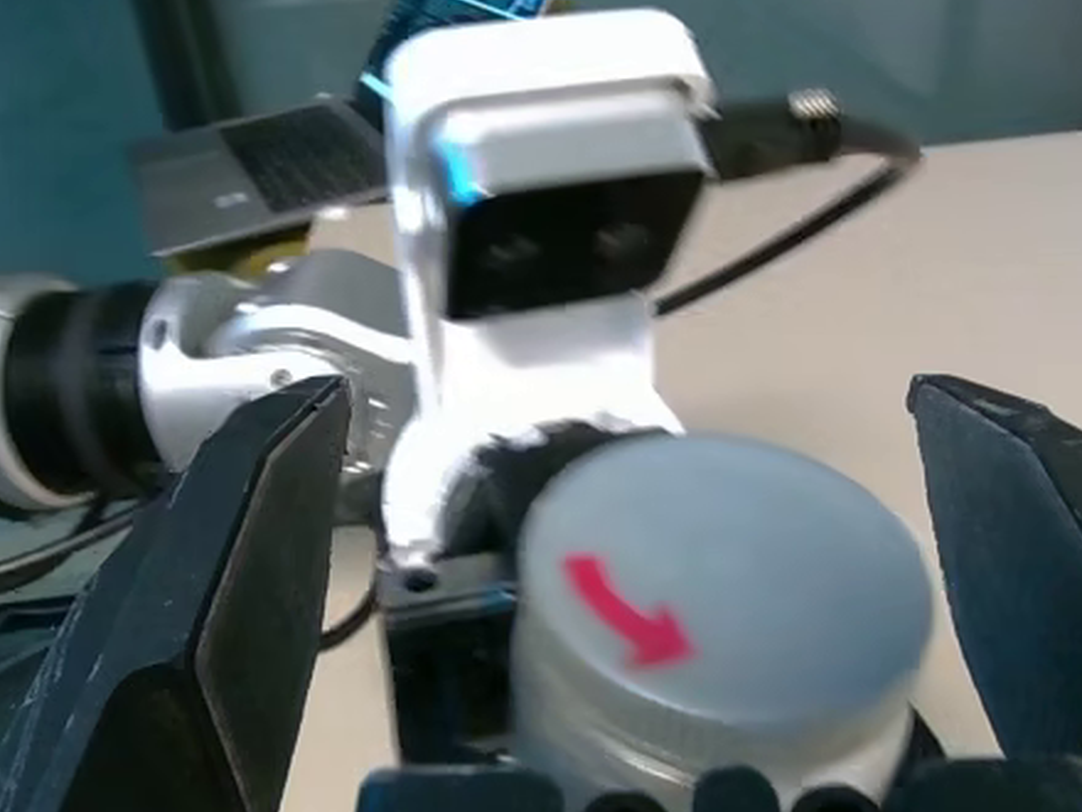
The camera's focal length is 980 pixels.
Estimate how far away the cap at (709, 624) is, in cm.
11.4
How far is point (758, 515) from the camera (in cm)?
12.7
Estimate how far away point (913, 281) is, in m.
0.553
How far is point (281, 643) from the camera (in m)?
0.095
